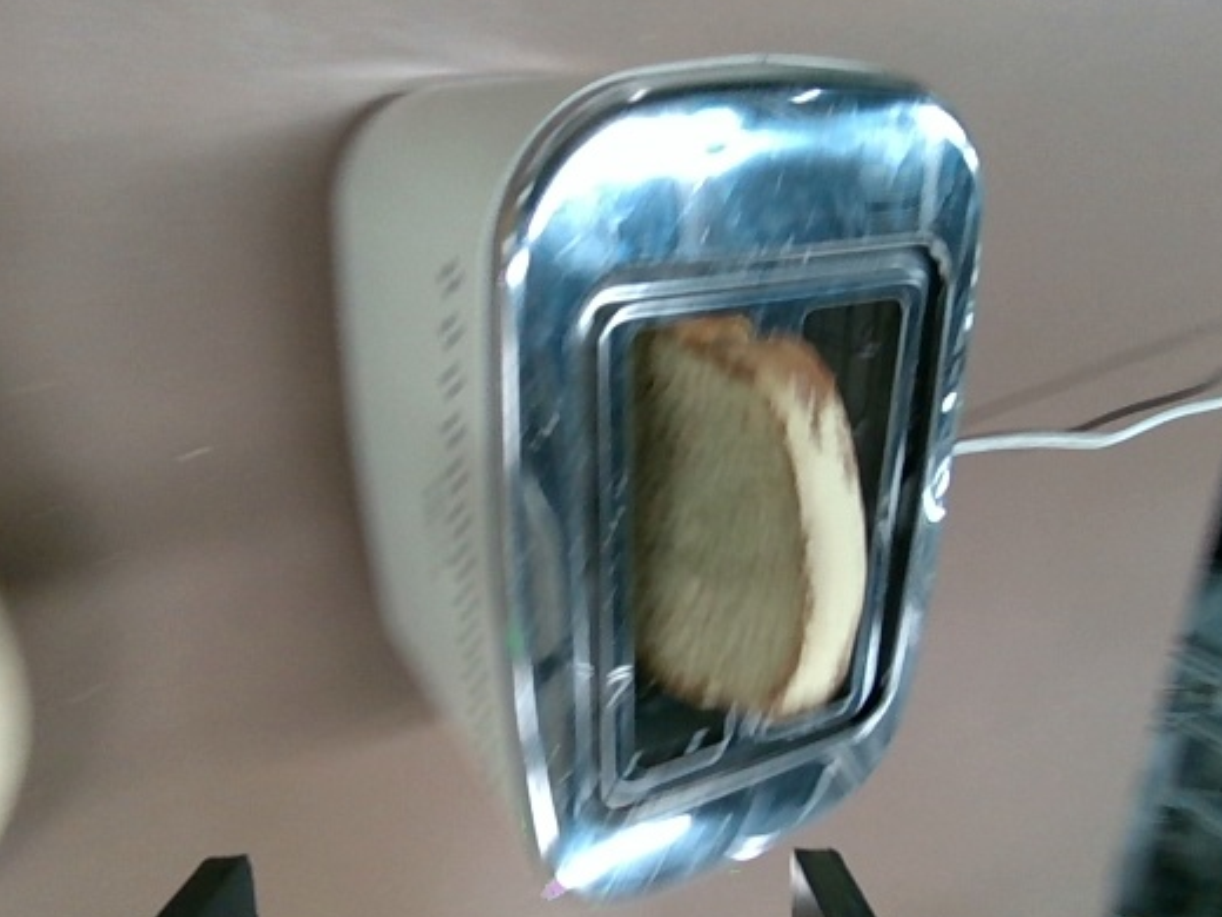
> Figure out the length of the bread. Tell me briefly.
Approximately 9.9 centimetres.
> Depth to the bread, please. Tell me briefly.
About 22.0 centimetres.
